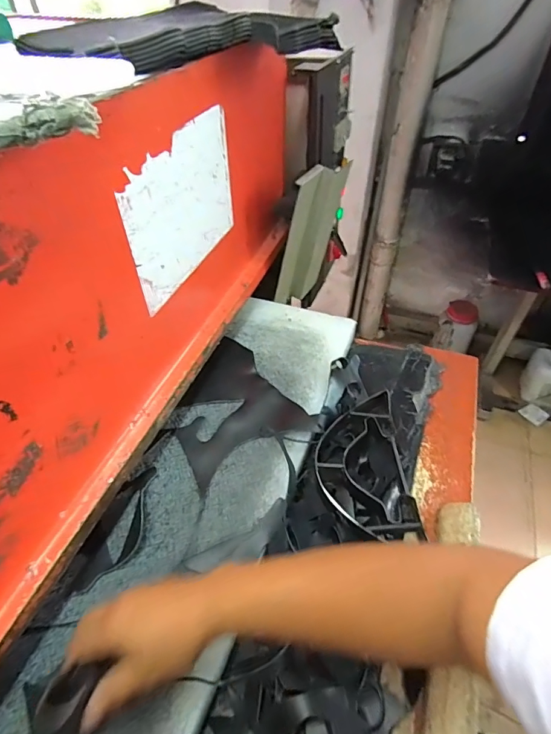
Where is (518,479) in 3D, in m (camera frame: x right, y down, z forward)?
(0.989, 0.460, 1.718)

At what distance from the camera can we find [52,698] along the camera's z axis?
0.323 m

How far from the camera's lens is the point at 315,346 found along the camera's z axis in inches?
28.34

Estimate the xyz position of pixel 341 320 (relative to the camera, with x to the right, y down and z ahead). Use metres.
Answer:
(0.118, -0.083, 0.759)

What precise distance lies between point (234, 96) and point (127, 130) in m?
0.237

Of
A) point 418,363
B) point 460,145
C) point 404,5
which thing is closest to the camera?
point 418,363

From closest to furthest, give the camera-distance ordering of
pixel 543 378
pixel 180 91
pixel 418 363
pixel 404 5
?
pixel 180 91, pixel 418 363, pixel 404 5, pixel 543 378

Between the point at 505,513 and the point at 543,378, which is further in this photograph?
the point at 543,378

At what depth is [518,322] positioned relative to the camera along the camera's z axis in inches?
68.59

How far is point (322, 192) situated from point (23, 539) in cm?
67.9

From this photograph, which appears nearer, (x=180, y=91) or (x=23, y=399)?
(x=23, y=399)

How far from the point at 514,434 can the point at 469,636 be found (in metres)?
1.827

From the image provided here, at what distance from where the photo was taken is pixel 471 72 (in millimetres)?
1455

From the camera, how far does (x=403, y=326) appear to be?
90.26 inches

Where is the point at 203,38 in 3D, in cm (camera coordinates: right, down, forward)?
(-7.8, -35.6, 45.6)

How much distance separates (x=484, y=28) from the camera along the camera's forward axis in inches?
52.89

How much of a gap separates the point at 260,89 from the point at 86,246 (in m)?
0.427

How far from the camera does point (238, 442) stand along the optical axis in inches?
22.99

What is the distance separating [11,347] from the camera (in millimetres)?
332

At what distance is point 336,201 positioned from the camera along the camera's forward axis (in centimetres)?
84.0

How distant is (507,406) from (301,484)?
1.739m

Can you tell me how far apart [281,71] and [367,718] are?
86.0cm

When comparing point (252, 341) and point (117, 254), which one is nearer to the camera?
point (117, 254)
